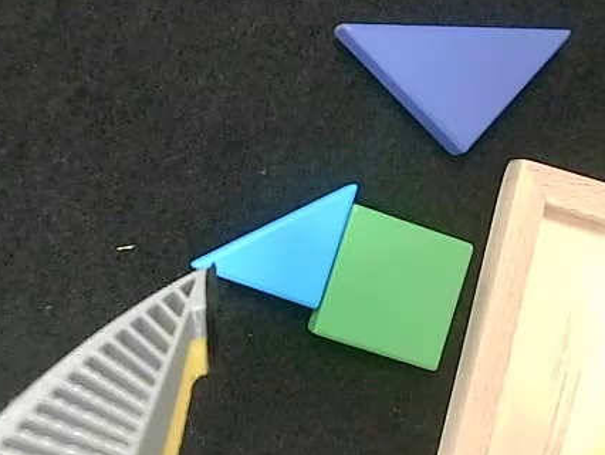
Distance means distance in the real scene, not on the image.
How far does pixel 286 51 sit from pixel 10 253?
0.286 ft

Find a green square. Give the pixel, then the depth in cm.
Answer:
(392, 285), 16.8 cm

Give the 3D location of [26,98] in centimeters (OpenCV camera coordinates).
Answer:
(-6.9, -3.2, 15.5)

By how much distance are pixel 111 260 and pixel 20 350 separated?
0.101ft

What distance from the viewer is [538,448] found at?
18.7 cm

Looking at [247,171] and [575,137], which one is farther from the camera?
[575,137]

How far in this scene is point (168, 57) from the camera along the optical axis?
6.39 inches

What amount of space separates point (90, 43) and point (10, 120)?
2.8 cm

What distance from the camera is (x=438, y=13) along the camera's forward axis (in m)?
0.18

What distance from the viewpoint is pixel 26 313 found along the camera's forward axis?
0.16 metres

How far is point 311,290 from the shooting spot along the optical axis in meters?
0.16

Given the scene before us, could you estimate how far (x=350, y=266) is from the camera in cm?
16.6

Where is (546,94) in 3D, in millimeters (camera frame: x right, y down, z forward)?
(68, -37, 186)

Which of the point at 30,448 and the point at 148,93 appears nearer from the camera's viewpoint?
the point at 30,448

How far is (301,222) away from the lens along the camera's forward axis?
0.534 ft

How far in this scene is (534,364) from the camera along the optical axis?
0.611ft

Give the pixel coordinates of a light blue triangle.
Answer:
(287, 253)

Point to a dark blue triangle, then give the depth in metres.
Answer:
(456, 78), 0.172 metres

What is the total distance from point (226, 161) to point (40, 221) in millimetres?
49

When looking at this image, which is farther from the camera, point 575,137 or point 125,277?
point 575,137
